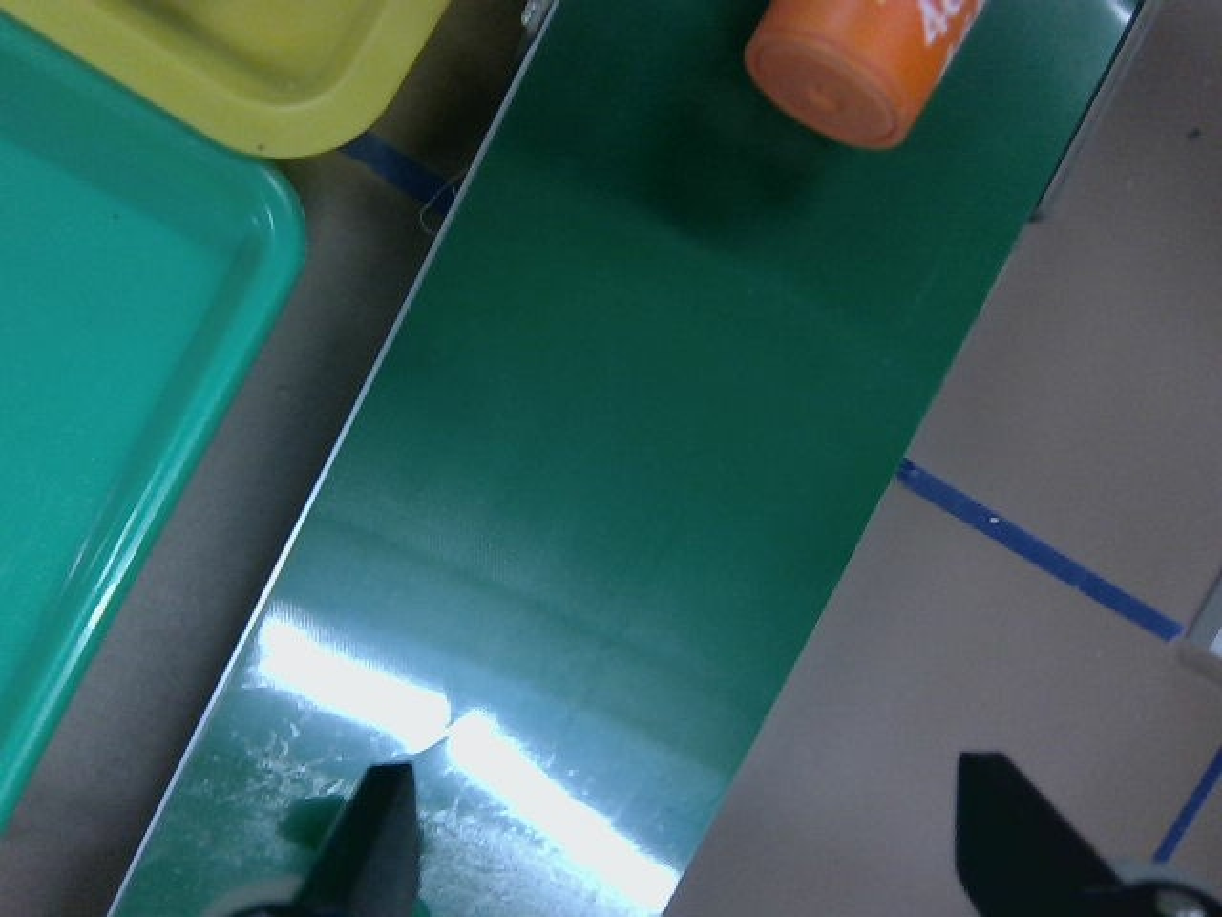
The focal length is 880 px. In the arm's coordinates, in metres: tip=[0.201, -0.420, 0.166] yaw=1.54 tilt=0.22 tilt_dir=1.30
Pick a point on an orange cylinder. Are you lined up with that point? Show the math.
Orange cylinder: at (854, 67)
Where the gripper would land: (586, 617)
Gap right in the image ≈ 0.047 m
Gap up in the image ≈ 0.134 m
Image right, in the arm's axes = (cos(yaw), sin(yaw)) = (cos(1.54), sin(1.54)) = (0.031, 1.000)
Image up, in the arm's axes = (-sin(yaw), cos(yaw)) = (-1.000, 0.031)
Move = gap right * image right + gap up * image up = 0.047 * (0.031, 1.000) + 0.134 * (-1.000, 0.031) = (-0.133, 0.051) m
Target = tip + move = (0.201, -0.420) + (-0.133, 0.051) = (0.068, -0.369) m
Distance to move = sqrt((-0.133)^2 + 0.051^2) = 0.142 m
Lined up (within 0.02 m)? 0.142 >= 0.02, so no
